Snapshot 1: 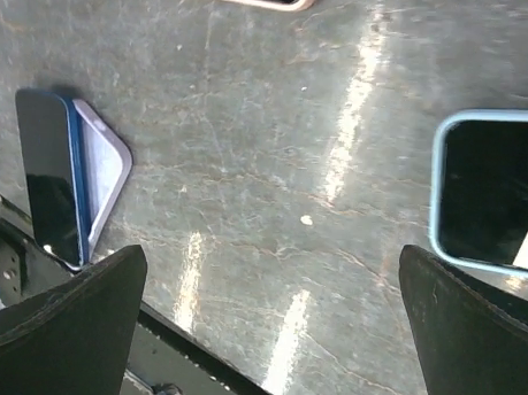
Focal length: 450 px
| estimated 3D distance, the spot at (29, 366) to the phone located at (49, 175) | 32.8 cm. |
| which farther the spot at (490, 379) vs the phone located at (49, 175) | The phone located at (49, 175). |
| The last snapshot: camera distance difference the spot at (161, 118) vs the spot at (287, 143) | 5.0 cm. |
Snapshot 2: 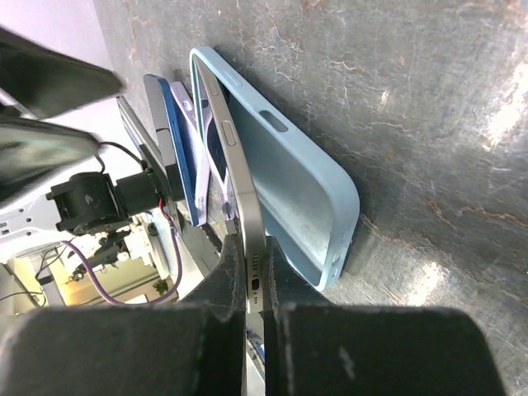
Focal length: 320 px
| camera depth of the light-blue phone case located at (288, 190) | 17.0 cm. |
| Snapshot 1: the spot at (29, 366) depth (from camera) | 8.1 cm. |
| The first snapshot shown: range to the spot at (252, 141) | 27.8 cm. |
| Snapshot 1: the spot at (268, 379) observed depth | 33.4 cm. |
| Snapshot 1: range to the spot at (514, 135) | 18.7 cm. |
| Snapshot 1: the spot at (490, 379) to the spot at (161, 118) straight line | 27.2 cm. |
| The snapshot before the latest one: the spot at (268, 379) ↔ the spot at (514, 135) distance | 24.2 cm. |
